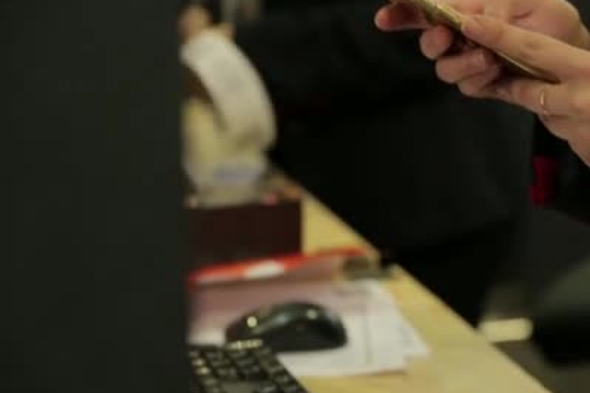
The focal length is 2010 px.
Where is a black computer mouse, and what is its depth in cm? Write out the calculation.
Position in the image: (290, 327)
Opposite edges: (228, 327), (345, 328)
Size in pixels = √((345 − 228)² + (328 − 327)²) = 117 px
True size ≈ 10.1 cm
Depth = focal length × true size ÷ size in pixels = 2010 × 10.1 ÷ 117 = 173.5 cm
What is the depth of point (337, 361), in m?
1.728
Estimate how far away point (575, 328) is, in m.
2.110
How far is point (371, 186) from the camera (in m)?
2.415
